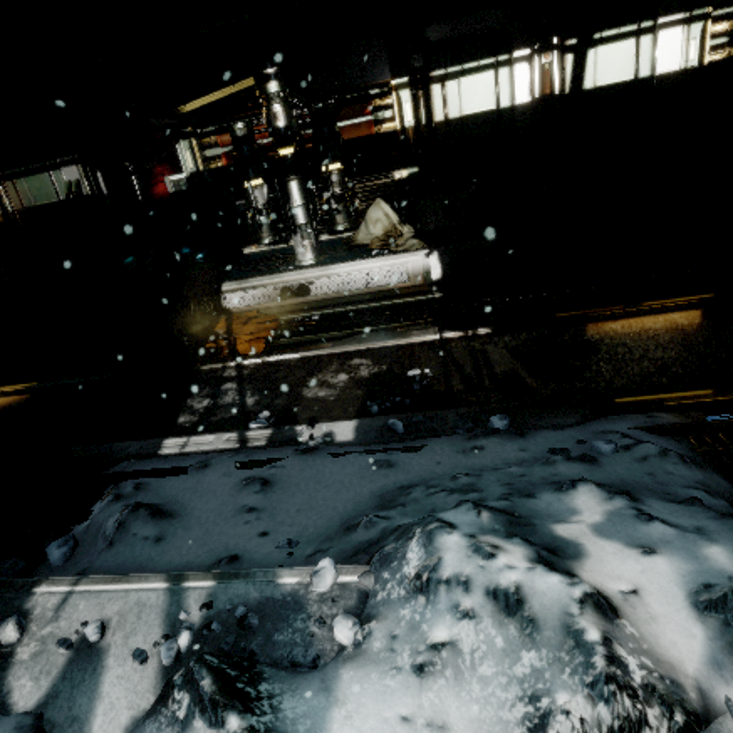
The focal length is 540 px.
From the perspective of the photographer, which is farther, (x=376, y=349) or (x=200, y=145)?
(x=200, y=145)

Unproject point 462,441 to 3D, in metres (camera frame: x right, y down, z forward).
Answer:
(0.62, 0.50, 3.61)

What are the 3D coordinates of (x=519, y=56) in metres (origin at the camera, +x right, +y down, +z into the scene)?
(2.05, -4.23, 7.66)

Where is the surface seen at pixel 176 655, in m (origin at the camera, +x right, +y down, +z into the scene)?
(-0.70, 1.06, 1.90)

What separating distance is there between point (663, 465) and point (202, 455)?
121 inches

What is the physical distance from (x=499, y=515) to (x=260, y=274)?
5.95 meters

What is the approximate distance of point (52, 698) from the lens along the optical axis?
182cm

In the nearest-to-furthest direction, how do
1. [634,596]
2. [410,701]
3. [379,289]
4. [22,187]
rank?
[410,701], [634,596], [379,289], [22,187]

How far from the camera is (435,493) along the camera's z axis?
2854mm

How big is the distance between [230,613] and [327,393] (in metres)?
2.77

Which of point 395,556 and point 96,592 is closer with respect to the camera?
point 395,556

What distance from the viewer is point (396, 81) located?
7860 millimetres

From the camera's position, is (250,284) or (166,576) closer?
(166,576)

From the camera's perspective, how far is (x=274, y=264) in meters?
7.88

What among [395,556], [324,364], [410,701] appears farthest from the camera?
[324,364]

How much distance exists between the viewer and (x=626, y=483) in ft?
8.91

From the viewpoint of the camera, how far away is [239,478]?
364 cm

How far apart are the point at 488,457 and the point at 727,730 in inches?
75.8

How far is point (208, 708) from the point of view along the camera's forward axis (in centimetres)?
148

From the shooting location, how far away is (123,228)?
378 inches

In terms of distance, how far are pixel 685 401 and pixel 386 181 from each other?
609 cm

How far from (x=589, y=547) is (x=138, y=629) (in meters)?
1.76

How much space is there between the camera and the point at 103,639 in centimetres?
203
